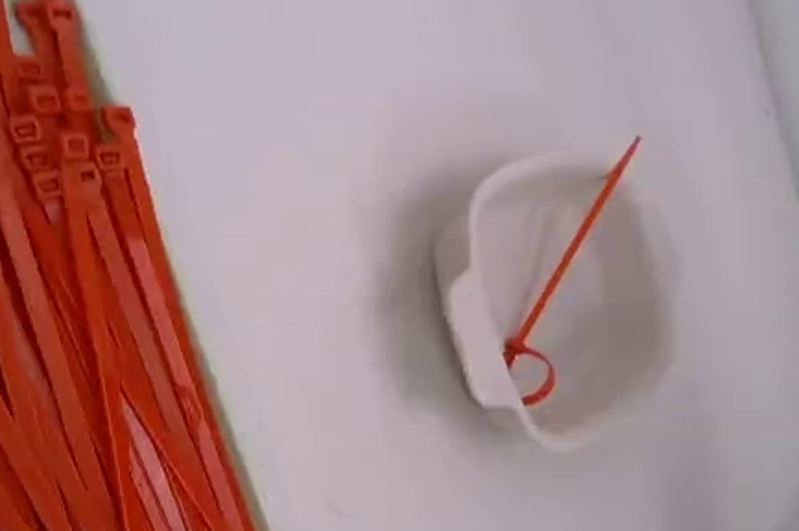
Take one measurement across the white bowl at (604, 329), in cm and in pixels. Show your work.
Real size ≈ 14.7 cm
Edges: (520, 160), (603, 428)
Size in pixels = √((603 − 520)² + (428 − 160)²) = 281 px
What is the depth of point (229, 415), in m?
0.26
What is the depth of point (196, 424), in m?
0.24
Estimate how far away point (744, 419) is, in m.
0.63
